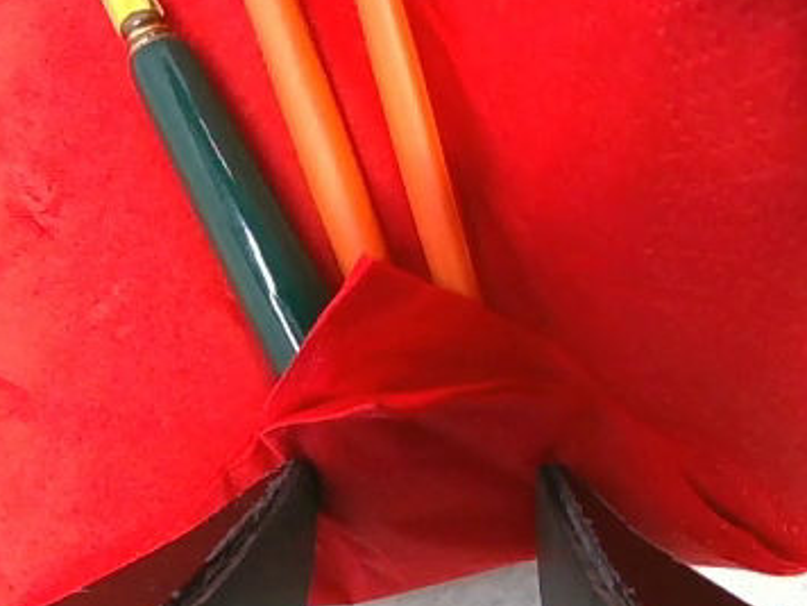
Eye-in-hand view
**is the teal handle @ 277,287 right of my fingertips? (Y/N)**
N.

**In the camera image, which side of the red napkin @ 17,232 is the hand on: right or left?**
Right.

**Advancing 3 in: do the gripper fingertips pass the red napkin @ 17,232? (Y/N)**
Y.

